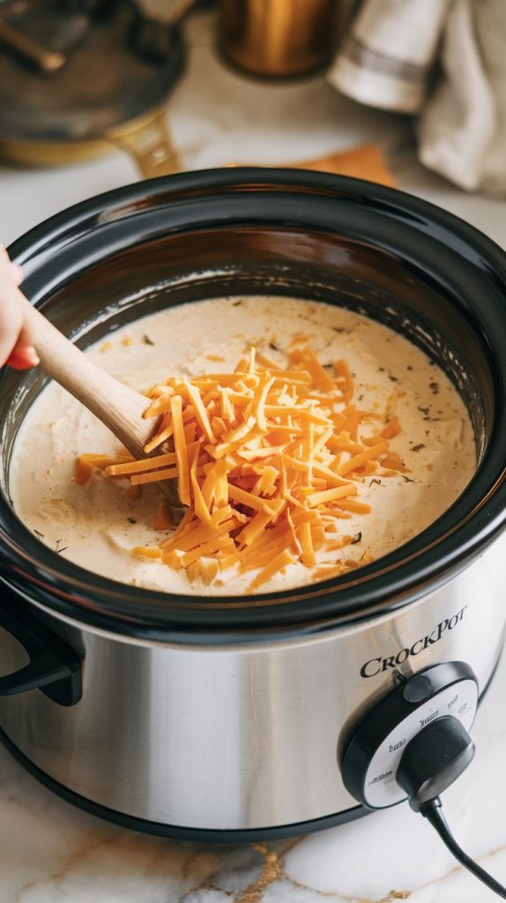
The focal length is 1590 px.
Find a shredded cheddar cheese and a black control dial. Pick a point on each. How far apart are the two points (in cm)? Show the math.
Shredded cheddar cheese: at (258, 465), depth: about 80.1 cm
Black control dial: at (403, 727), depth: about 76.4 cm
Difference in the image plane: about 14.3 cm
Depth difference = 80.1 - 76.4 = 3.7 cm
Straight-line distance = sqrt(difference in the image plane^2 + depth difference^2) = sqrt(14.3^2 + 3.7^2) = 14.8 cm
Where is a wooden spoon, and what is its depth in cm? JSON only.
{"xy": [93, 388], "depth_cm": 79.8}
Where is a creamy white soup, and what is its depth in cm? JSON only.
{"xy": [208, 350], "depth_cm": 94.5}
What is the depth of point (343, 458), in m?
0.85
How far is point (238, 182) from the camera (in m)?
0.90
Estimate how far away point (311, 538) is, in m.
0.80
